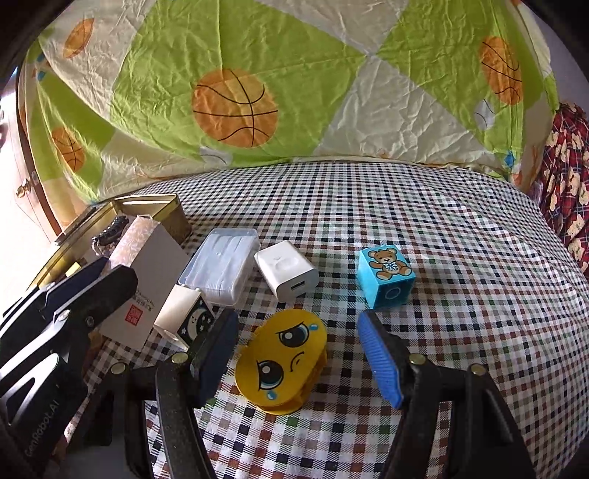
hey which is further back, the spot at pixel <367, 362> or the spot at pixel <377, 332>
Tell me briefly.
The spot at pixel <367, 362>.
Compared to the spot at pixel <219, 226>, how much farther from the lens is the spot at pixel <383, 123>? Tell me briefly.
Close to 53 mm.
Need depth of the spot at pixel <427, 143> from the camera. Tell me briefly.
Roughly 337 mm from the viewpoint.
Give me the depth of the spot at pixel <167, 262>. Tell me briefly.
Roughly 126 mm.
